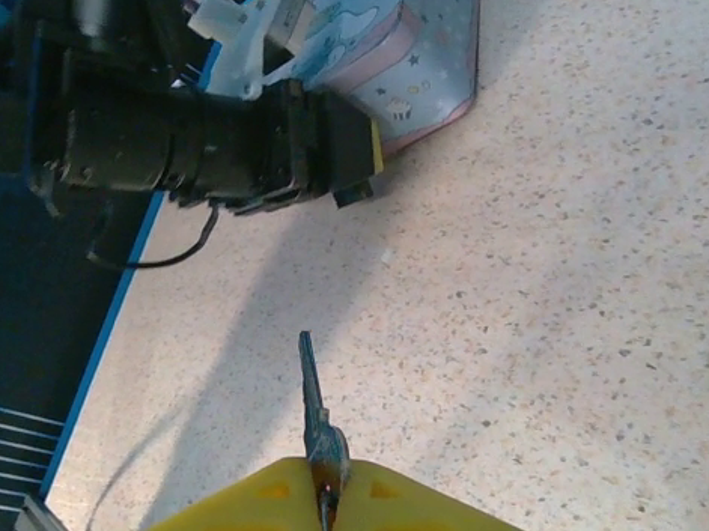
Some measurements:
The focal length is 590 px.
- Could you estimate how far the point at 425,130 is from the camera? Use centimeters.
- 39.2 cm
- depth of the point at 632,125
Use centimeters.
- 29.2 cm
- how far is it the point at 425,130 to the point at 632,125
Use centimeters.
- 13.5 cm
